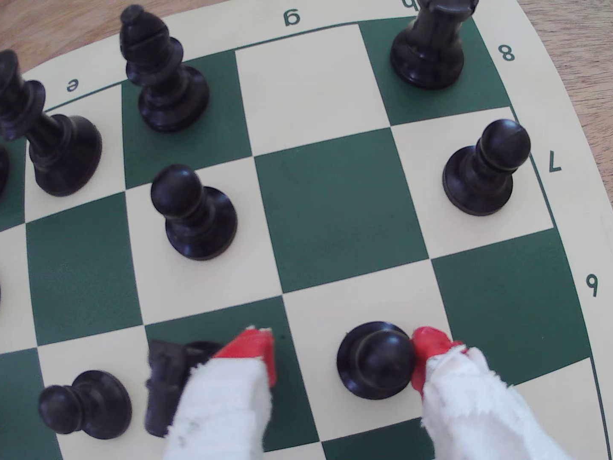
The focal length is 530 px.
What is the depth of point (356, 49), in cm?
14.5
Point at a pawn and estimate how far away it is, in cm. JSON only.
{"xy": [377, 358], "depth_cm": 10.3}
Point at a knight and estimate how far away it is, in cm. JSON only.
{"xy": [165, 385], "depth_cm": 9.7}
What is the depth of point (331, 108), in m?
0.14
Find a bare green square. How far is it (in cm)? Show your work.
Location: (340, 217)
Endpoints: (268, 225), (409, 192)
Size in the image = sqrt((409 - 268)^2 + (225 - 192)^2) = 145 px
True size ≈ 3.7 cm
Distance from the camera = focal length * true size / size in the image = 530 * 3.7 / 145 = 13.5 cm
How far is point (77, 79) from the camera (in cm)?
13.8
